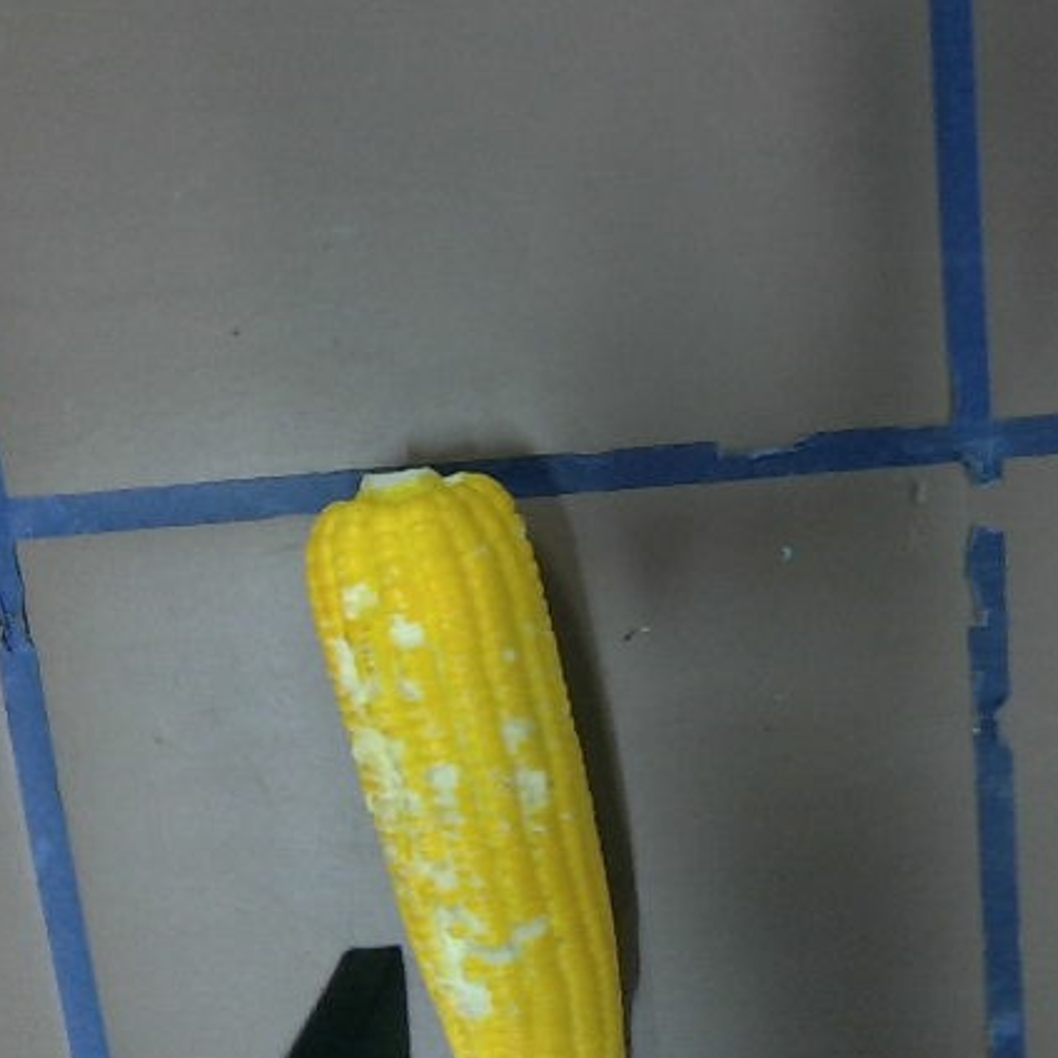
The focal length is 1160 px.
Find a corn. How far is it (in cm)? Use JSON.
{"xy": [467, 802], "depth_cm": 24.5}
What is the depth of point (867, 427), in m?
0.281
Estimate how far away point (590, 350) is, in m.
0.277
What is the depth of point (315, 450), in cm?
28.0
